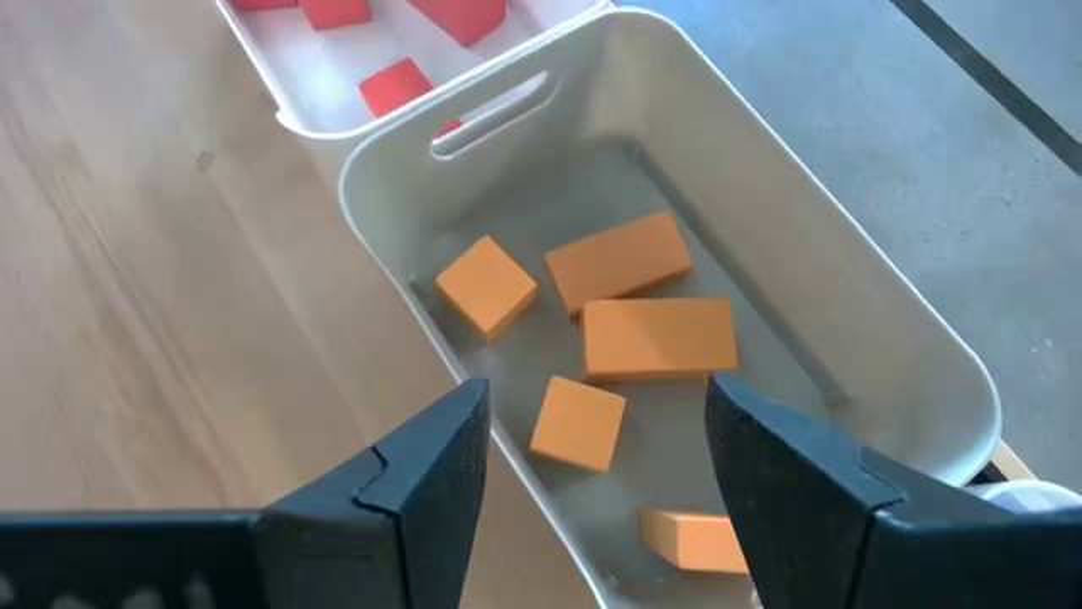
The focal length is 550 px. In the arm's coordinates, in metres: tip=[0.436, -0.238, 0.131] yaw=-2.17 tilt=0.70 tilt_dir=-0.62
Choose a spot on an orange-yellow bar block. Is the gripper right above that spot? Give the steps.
Orange-yellow bar block: at (660, 339)
Spot straight below the gripper: (574, 447)
Gap right in the image ≈ 0.034 m
Gap up in the image ≈ 0.042 m
Image right, in the arm's axes = (cos(yaw), sin(yaw)) = (cos(-2.17), sin(-2.17)) = (-0.564, -0.826)
Image up, in the arm's axes = (-sin(yaw), cos(yaw)) = (0.826, -0.564)
Move = gap right · image right + gap up · image up = 0.034 · (-0.564, -0.826) + 0.042 · (0.826, -0.564) = (0.016, -0.052) m
Goal = tip + move = (0.436, -0.238) + (0.016, -0.052) = (0.452, -0.290) m
Distance to move = √(0.016² + (-0.052)²) = 0.054 m
Lined up (within 0.02 m)? 0.054 ≥ 0.02, so no
